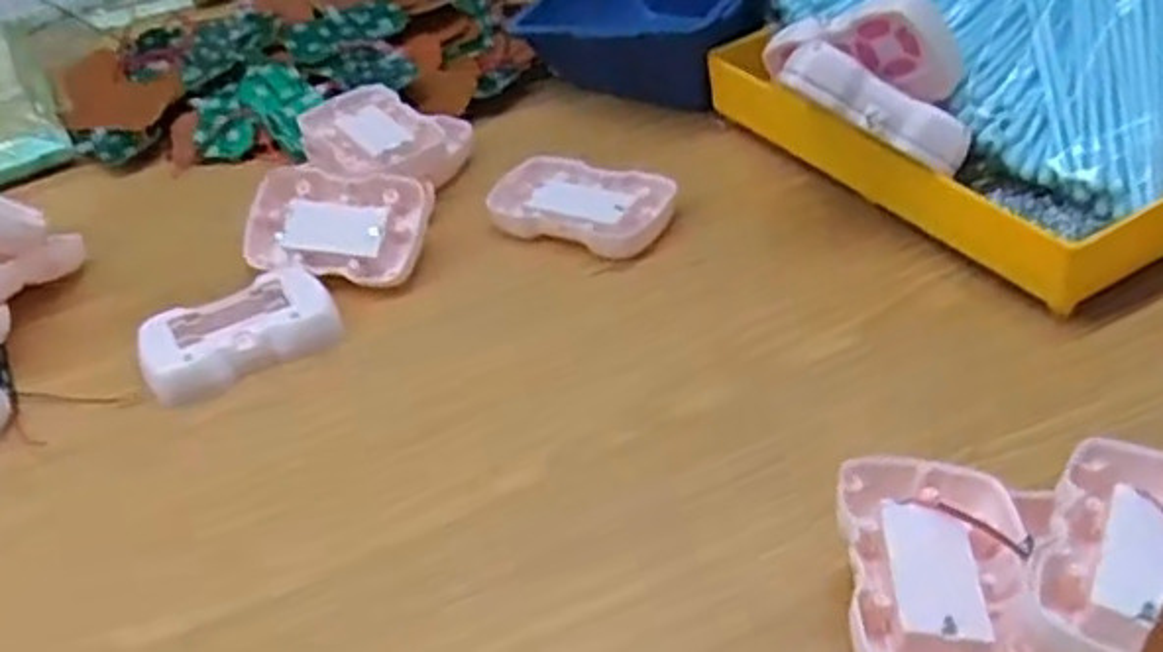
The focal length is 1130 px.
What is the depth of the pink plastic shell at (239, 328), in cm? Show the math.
Endpoints: (140, 371), (333, 298)
Physical size ≈ 9.3 cm
Size in pixels = √((333 - 140)² + (371 - 298)²) = 206 px
Depth = focal length × physical size / size in pixels = 1130 × 9.3 / 206 = 51.0 cm
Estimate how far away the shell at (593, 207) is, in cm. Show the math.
Endpoints: (490, 190), (670, 222)
Physical size ≈ 9.0 cm
Size in pixels = √((670 - 490)² + (222 - 190)²) = 183 px
Depth = focal length × physical size / size in pixels = 1130 × 9.0 / 183 = 55.6 cm
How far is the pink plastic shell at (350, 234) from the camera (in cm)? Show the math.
Endpoints: (248, 210), (424, 237)
Physical size ≈ 8.7 cm
Size in pixels = √((424 - 248)² + (237 - 210)²) = 178 px
Depth = focal length × physical size / size in pixels = 1130 × 8.7 / 178 = 55.2 cm
